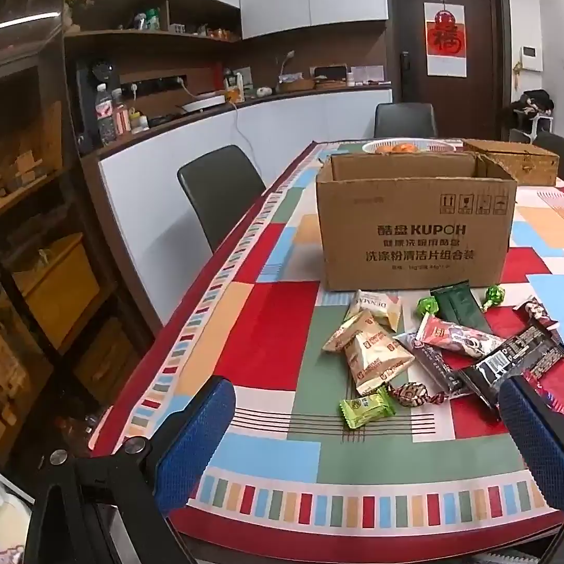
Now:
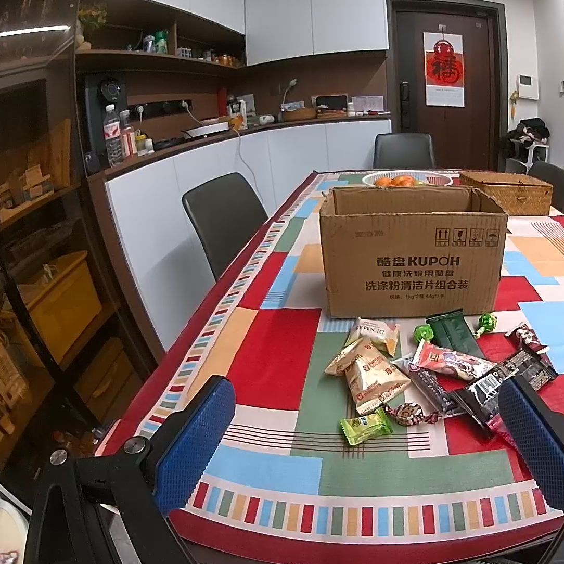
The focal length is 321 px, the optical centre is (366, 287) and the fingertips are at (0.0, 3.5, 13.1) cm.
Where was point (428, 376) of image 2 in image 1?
[433, 353]
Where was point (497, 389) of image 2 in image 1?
[505, 370]
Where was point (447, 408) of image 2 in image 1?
[454, 387]
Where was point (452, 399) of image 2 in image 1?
[458, 378]
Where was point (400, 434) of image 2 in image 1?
[403, 416]
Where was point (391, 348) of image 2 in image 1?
[393, 322]
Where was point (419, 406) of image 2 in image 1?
[424, 385]
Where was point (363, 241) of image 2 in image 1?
[362, 208]
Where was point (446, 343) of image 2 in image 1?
[451, 316]
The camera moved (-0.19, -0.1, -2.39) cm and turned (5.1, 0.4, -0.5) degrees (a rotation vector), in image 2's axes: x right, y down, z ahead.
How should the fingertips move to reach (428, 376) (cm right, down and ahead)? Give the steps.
Same point in image 1: (433, 353)
Lens distortion: small
With the camera's turn undone = (433, 353) rotated by (-5.1, -0.4, 0.5) degrees = (431, 384)
Parallax in y = 384 - 376 = 8 px, too small to triangulate
Depth ≈ 32.7 cm
Right of the camera ≈ 6.6 cm
Down from the camera ≈ 9.5 cm
Offset = (right, down, depth) - fingertips = (6.6, 9.5, 32.7) - (0.0, 3.5, 13.1) = (6.6, 6.0, 19.6) cm
Between the fingers? no
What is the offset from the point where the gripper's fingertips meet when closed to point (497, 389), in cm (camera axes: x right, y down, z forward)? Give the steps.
Same point in image 1: (505, 370)
Lens distortion: too large to triangulate
Depth ≈ 29.6 cm
Right of the camera ≈ 13.3 cm
Down from the camera ≈ 10.5 cm
Offset = (right, down, depth) - fingertips = (13.3, 10.5, 29.6) - (0.0, 3.5, 13.1) = (13.3, 7.0, 16.5) cm
Between the fingers? no
